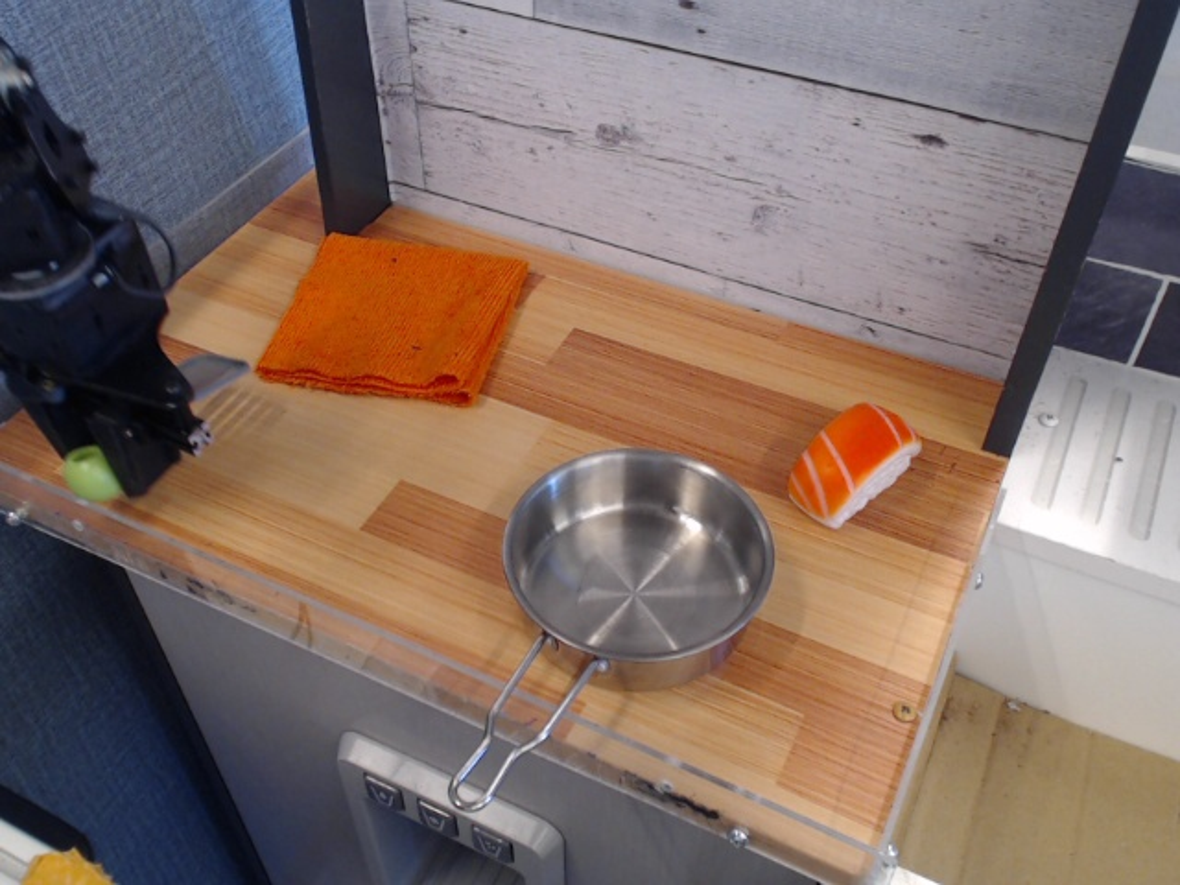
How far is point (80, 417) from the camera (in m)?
0.44
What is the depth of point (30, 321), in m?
0.38
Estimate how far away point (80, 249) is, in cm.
37.3
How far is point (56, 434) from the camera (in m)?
0.43
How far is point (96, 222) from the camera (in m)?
0.39
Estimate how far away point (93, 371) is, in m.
0.40
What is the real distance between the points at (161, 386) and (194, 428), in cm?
2.0
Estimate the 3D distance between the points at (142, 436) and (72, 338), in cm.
4.7
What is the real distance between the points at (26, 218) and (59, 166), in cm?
1.9
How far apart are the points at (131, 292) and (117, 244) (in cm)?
2.1
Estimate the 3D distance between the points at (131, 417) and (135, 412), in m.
0.002
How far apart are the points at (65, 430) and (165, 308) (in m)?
0.07
